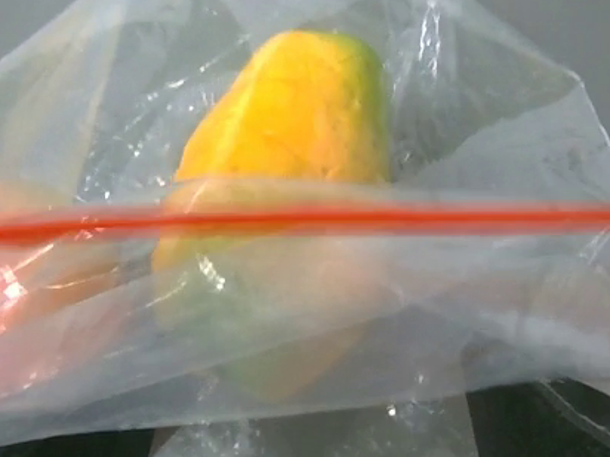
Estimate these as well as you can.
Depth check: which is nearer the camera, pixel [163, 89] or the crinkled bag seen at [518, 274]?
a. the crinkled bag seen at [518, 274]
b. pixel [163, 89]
a.

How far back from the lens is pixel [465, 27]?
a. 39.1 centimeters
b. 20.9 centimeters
b.

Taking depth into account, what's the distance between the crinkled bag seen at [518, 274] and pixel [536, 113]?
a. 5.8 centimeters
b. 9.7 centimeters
a.

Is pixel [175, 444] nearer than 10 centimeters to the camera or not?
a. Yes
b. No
b.

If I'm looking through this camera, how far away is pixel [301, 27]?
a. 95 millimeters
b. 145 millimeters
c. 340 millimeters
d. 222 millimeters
d.

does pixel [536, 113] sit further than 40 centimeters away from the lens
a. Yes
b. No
b.

